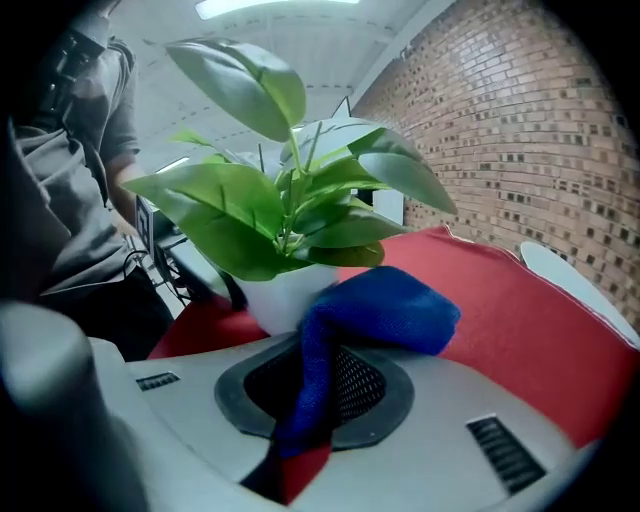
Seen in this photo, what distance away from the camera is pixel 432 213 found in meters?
1.39

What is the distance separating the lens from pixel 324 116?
362.4 cm

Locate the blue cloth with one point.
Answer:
[385,305]

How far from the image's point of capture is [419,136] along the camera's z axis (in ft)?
4.05

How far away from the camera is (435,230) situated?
38.2 cm

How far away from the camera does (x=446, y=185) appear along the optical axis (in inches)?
44.04

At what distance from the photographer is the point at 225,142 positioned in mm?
3778

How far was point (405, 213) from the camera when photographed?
1860 mm

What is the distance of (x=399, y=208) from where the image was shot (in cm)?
174.2
